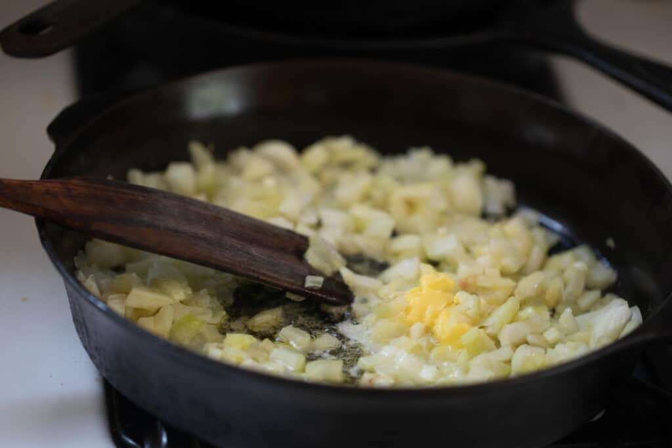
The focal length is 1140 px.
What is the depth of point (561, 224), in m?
0.545
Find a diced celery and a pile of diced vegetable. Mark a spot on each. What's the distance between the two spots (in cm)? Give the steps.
Diced celery: pixel (147, 299), depth: about 43.2 cm
Pile of diced vegetable: pixel (390, 261), depth: about 50.8 cm
Offset in the image plane: about 9.6 cm
Depth offset = 50.8 - 43.2 = 7.6 cm
Distance = sqrt(offset in the image plane^2 + depth offset^2) = sqrt(9.6^2 + 7.6^2) = 12.2 cm
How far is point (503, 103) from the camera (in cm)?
55.8
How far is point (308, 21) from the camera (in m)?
0.589
